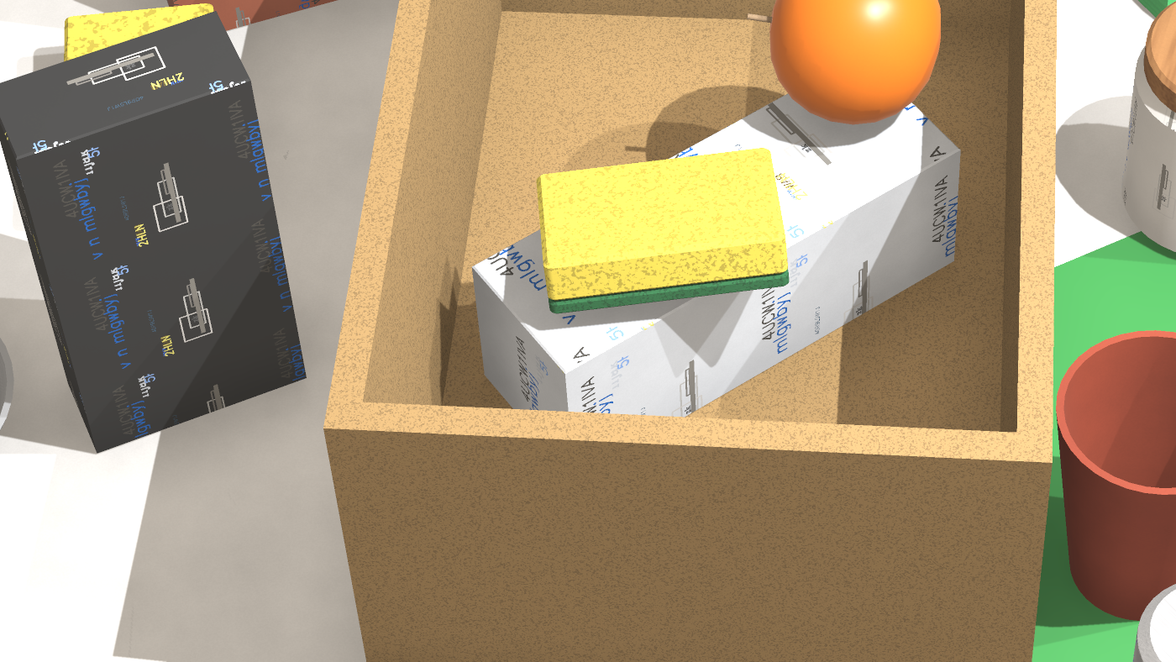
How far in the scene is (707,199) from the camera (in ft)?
4.377

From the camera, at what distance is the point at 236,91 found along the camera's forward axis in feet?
4.208

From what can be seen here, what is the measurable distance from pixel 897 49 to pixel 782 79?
0.053 metres

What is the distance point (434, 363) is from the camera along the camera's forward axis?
1385 mm

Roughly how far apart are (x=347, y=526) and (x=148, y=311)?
16.2 cm

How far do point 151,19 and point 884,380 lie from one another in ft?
1.243

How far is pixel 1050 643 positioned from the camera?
1.328 metres

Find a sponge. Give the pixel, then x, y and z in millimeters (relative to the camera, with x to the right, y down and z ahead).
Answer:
(661, 230), at (29, -40, 1322)

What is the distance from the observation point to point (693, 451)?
118.9 centimetres

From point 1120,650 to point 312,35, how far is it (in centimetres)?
48.8

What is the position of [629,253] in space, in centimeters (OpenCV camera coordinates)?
(1.6, -3.1, 131.3)

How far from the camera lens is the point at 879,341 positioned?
142.3 centimetres

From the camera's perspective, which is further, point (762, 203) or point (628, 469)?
point (762, 203)

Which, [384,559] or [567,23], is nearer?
[384,559]

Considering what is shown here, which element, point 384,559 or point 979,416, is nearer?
point 384,559

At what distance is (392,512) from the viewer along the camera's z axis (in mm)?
1237

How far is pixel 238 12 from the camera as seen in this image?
1552 millimetres

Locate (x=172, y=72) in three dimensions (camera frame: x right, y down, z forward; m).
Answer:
(-0.160, -0.099, 1.285)
